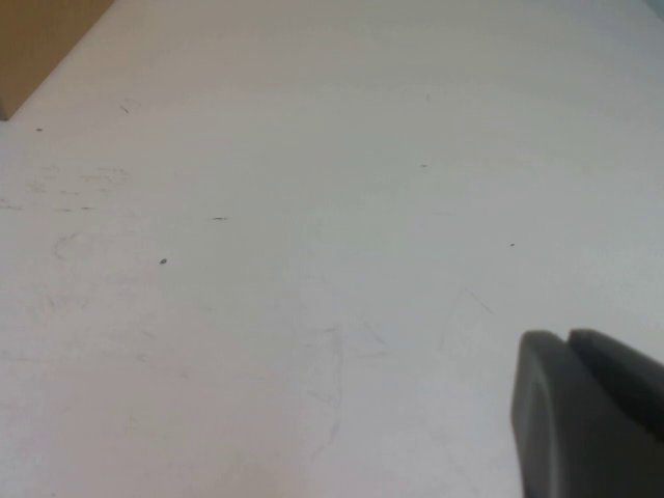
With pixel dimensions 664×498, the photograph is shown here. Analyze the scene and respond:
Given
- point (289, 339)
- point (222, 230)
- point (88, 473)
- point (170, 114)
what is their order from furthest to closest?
1. point (170, 114)
2. point (222, 230)
3. point (289, 339)
4. point (88, 473)

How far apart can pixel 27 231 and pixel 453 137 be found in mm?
290

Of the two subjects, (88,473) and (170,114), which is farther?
(170,114)

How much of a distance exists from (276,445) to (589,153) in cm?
31.3

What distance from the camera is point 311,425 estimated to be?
0.880 ft

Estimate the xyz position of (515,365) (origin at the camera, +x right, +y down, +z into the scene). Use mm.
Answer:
(90, 51, 295)

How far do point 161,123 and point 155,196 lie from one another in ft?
0.309

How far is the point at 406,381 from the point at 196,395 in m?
0.095

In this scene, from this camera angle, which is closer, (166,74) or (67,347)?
(67,347)

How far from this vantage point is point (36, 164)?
16.66 inches

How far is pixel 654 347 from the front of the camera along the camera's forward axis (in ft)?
0.998

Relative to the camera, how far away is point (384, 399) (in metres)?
0.279

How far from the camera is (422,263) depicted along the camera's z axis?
1.149ft

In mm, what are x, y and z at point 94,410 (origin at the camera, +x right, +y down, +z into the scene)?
(-99, 67, 274)

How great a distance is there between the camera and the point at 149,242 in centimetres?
36.2

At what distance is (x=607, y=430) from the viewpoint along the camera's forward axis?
79 mm

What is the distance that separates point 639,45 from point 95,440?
579 mm

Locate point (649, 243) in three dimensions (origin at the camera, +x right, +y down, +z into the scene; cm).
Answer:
(18.8, -0.7, 36.5)

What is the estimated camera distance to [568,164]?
42.9cm

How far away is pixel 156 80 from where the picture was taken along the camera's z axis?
52.3 cm

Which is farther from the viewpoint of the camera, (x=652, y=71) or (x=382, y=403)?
(x=652, y=71)

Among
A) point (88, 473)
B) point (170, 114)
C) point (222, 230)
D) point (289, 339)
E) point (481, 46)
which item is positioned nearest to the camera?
point (88, 473)

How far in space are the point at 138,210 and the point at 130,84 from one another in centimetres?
17.9
